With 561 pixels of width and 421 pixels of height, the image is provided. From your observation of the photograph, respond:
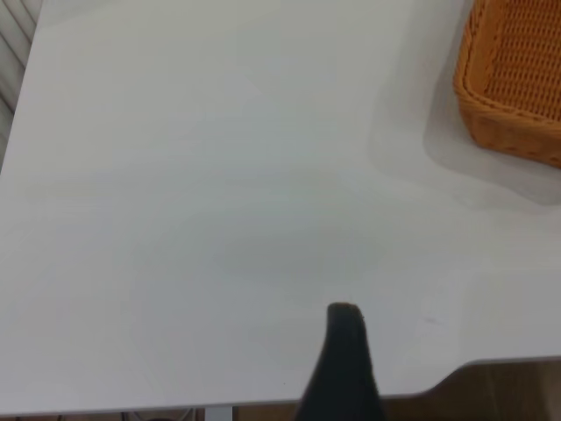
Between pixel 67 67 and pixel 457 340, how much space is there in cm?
51.8

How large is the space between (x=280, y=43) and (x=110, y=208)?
0.275m

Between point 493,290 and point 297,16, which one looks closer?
point 493,290

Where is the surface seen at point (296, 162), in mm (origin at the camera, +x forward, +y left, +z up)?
(560, -11, 57)

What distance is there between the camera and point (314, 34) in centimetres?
64.0

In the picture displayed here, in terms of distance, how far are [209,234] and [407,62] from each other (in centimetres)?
30.2

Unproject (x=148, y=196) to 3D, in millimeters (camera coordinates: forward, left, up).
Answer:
(547, 140, 20)

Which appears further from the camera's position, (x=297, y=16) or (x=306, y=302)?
(x=297, y=16)

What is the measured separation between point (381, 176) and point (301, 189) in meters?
0.083

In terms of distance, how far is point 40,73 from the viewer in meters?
0.628

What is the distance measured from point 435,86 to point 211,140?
0.254 metres

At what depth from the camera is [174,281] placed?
0.504m

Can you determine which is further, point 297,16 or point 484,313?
point 297,16

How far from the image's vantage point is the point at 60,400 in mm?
459

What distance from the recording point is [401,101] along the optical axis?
1.941 ft

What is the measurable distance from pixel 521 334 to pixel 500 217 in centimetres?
11.5

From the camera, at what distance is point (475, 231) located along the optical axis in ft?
1.697

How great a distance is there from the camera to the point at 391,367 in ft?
1.511

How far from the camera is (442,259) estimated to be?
505mm

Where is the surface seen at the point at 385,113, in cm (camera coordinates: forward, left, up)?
(58.5, -10.7, 11.2)

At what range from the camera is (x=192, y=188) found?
551 millimetres
